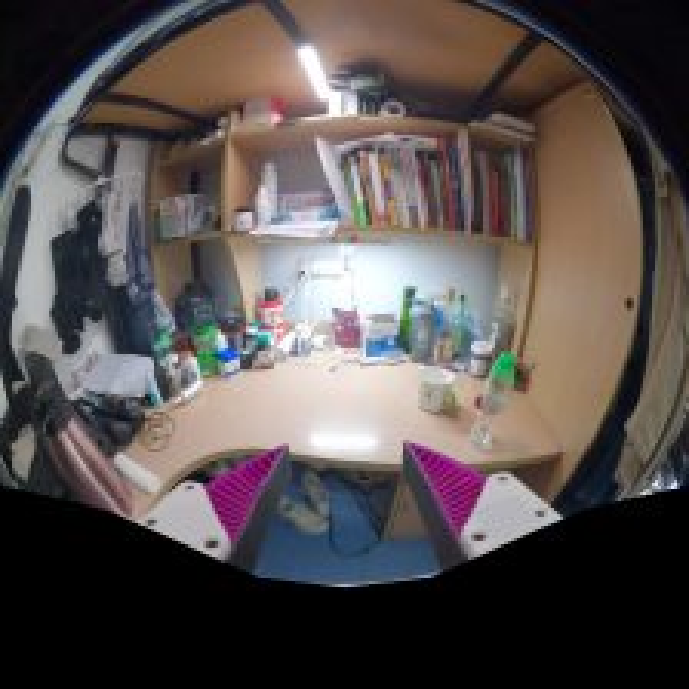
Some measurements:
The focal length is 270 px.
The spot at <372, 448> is 0.0 centimetres above the table.
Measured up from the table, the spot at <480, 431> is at 4.7 centimetres.
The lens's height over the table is 43.5 centimetres.
